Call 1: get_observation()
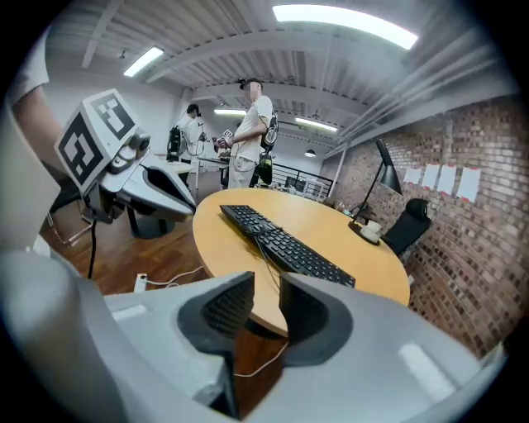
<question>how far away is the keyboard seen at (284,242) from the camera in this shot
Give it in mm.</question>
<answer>323mm</answer>
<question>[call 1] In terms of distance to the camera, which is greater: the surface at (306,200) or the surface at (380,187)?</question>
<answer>the surface at (380,187)</answer>
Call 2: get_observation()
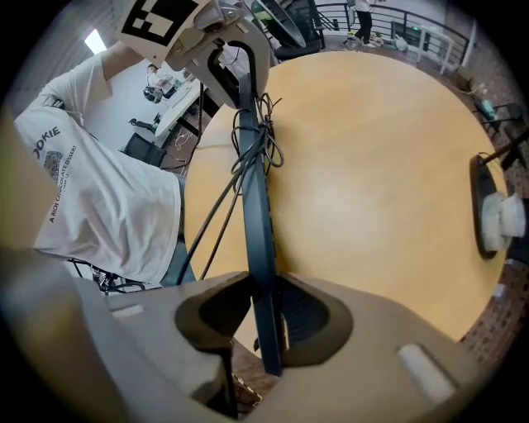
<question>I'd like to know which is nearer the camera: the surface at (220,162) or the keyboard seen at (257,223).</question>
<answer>the keyboard seen at (257,223)</answer>
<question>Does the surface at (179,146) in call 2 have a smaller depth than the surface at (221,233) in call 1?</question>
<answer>no</answer>
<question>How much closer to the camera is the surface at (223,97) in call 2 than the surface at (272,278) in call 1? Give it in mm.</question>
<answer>86mm</answer>
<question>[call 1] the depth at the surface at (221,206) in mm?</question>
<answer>412mm</answer>
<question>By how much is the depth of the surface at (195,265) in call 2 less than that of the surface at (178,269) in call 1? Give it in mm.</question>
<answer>662mm</answer>
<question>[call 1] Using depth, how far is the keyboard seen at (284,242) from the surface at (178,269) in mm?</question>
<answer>1146mm</answer>
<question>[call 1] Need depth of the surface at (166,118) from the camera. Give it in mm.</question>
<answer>2722mm</answer>
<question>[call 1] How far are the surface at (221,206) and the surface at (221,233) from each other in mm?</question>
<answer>115mm</answer>
